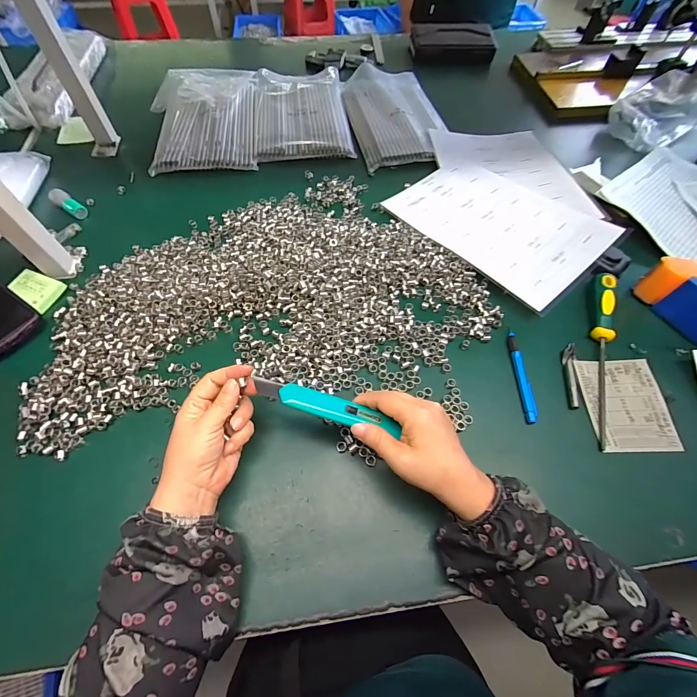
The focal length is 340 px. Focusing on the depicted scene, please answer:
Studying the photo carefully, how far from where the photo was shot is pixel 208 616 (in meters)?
0.27

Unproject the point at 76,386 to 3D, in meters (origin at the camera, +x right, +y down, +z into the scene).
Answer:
(-0.313, 0.044, 0.398)

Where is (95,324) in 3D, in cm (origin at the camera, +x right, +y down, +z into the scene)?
(-31.9, -3.0, 43.4)

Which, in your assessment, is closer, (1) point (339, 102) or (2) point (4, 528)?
(2) point (4, 528)

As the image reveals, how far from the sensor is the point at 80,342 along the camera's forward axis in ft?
1.39

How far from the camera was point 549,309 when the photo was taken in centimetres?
44.8

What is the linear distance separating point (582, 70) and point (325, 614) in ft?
3.92

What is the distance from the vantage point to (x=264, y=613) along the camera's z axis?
0.984 feet

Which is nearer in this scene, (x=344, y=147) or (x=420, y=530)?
(x=420, y=530)

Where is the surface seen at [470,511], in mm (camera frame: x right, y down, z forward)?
(98, 131, 276)

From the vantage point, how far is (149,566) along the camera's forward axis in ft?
0.84

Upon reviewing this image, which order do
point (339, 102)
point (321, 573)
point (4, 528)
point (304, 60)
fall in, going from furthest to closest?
point (304, 60)
point (339, 102)
point (4, 528)
point (321, 573)

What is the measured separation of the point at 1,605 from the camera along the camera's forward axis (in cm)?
33.1

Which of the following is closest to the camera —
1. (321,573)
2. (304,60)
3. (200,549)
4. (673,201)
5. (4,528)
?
(200,549)

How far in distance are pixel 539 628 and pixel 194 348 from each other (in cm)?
43.9

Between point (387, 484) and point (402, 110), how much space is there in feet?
2.38

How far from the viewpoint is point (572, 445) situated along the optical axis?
1.275 ft

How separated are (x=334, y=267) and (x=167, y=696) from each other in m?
0.44

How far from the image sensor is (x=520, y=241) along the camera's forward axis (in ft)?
1.70

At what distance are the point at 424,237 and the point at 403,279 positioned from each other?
91mm

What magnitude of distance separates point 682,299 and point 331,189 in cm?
54.4

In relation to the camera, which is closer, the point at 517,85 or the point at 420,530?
the point at 420,530

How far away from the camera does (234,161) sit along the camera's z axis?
628mm
